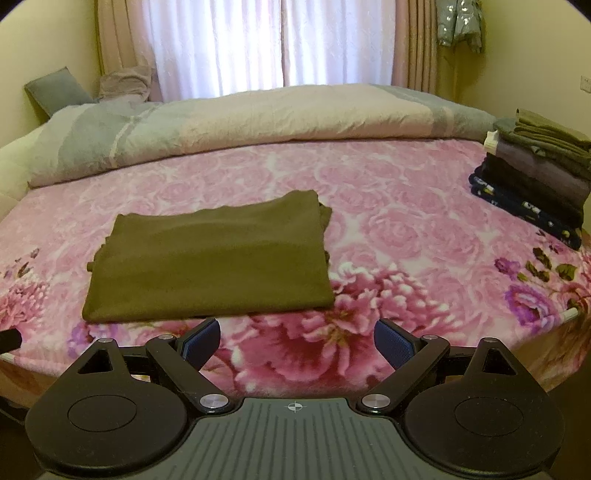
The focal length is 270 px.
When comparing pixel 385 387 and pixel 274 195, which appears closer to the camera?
pixel 385 387

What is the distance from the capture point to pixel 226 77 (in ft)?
5.01

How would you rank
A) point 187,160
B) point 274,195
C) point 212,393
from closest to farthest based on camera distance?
point 212,393 → point 274,195 → point 187,160

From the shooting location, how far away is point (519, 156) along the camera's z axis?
1.345ft

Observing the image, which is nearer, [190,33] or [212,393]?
[212,393]

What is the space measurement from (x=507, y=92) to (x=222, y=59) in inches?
77.96

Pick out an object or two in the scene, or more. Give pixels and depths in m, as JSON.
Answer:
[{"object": "olive-green garment", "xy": [211, 261], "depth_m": 0.360}, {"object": "pink flowered bedspread", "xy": [406, 222], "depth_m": 0.453}]

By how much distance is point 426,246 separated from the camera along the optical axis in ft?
1.32

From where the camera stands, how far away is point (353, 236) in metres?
0.43

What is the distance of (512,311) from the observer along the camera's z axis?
0.29 meters

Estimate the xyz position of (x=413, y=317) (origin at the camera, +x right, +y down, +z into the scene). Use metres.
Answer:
(0.139, 0.072, 0.303)

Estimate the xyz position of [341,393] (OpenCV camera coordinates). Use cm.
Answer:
(4.3, 13.1, 24.2)

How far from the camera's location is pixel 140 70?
1332 mm

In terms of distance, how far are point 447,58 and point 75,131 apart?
2.30 meters

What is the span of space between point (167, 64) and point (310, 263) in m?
1.89

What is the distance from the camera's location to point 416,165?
0.65 metres

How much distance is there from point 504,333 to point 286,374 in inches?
10.71

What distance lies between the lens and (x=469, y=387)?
5.6cm
